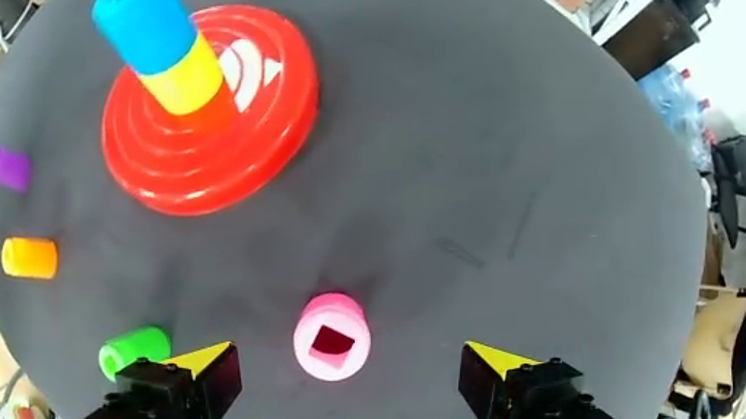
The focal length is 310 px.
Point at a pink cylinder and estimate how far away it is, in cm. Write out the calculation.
Pixel: (330, 336)
Edges: (294, 337), (370, 337)
Size in the image = 370 - 294 = 76 px
Physical size ≈ 3.3 cm
Depth = focal length · physical size / size in the image = 310 · 3.3 / 76 = 13.5 cm
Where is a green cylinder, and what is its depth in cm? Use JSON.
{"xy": [149, 343], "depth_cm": 15.7}
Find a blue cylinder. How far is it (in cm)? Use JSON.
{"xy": [142, 34], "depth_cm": 9.2}
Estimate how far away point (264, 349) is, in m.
0.179
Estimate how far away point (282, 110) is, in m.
0.173
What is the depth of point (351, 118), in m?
0.197
